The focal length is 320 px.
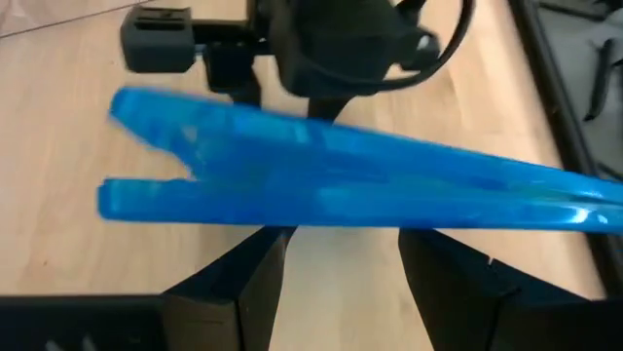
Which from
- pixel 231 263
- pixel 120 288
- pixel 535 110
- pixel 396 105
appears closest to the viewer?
pixel 231 263

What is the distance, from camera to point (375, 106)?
0.282m

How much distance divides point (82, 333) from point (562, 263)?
1.155 ft

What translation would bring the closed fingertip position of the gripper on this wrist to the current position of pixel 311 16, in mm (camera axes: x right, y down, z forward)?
(-11, -80, 10)

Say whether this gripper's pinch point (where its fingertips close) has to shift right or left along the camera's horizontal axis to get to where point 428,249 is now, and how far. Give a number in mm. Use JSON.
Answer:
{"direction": "right", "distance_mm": 21}

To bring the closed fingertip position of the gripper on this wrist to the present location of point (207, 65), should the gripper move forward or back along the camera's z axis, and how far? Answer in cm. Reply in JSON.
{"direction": "forward", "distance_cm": 6.0}

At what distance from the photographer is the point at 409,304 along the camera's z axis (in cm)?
22.9

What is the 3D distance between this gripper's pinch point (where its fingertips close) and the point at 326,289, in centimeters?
12.4

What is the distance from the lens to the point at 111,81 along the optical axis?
227mm

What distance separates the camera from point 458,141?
0.294 m

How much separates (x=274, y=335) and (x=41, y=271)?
14.1 centimetres

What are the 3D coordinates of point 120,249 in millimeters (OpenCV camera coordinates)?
(-119, 44, 193)

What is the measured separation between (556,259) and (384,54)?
0.269 meters

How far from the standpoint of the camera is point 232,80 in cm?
17.7

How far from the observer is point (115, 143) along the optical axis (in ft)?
0.698

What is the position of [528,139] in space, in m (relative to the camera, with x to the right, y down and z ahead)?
(0.220, -0.038, 0.320)

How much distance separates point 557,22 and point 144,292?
2422mm

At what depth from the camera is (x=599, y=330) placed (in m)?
0.041

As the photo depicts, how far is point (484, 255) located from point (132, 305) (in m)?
0.075

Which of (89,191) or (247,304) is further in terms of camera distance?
(89,191)

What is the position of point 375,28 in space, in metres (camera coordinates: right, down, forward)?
(0.025, -0.058, 0.124)

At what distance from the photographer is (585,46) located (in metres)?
1.802

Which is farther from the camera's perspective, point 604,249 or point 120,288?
point 604,249

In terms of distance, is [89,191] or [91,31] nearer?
[89,191]

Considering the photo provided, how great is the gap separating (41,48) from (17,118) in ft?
0.186

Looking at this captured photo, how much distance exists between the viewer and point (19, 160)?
0.639ft

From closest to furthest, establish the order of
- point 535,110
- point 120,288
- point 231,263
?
point 231,263
point 120,288
point 535,110
